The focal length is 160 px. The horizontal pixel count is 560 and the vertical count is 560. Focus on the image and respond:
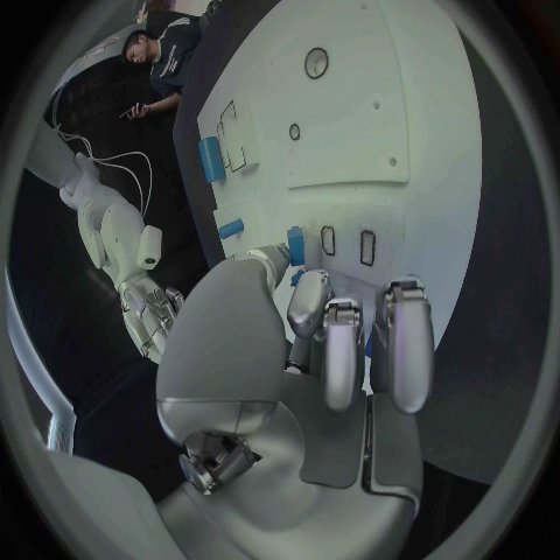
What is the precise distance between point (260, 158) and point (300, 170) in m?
0.063

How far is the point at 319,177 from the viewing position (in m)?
0.122

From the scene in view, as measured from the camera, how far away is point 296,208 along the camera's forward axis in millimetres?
156

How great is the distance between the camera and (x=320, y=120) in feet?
0.328

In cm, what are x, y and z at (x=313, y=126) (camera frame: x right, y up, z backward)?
(2.5, 10.2, -10.6)

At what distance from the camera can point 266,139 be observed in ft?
0.480

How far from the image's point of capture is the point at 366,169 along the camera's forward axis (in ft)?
0.306

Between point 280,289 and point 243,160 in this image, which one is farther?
point 280,289

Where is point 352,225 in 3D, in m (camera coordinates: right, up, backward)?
(0.057, 0.037, -0.120)

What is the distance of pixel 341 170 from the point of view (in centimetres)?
10.7

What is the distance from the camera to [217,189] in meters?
0.261

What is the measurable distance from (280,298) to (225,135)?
8.14 inches

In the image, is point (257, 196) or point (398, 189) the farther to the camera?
point (257, 196)

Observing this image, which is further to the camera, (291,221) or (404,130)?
(291,221)

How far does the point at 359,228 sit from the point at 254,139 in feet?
0.467

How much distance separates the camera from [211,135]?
0.687 ft

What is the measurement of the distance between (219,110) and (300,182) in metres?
0.176

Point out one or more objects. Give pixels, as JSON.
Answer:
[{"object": "small blue peg", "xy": [295, 245]}]
